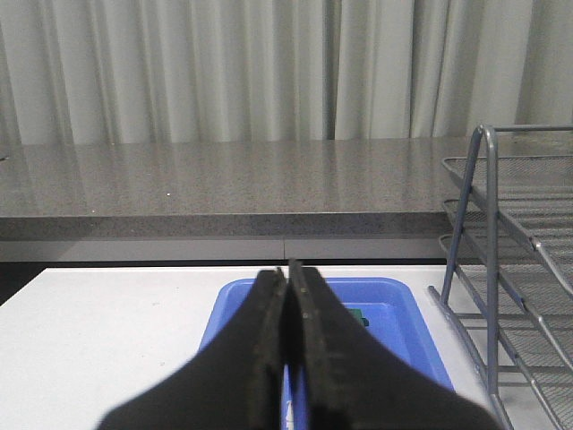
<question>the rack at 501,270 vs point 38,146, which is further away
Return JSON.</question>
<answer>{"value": "point 38,146"}</answer>
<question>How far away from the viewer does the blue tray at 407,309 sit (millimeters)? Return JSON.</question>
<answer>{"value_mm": 556}</answer>
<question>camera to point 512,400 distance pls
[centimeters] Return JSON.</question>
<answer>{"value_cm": 45.1}</answer>
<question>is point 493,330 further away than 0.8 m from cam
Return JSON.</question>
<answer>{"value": false}</answer>
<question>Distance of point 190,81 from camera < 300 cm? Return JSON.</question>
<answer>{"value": true}</answer>
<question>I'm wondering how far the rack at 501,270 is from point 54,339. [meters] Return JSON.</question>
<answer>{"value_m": 0.546}</answer>
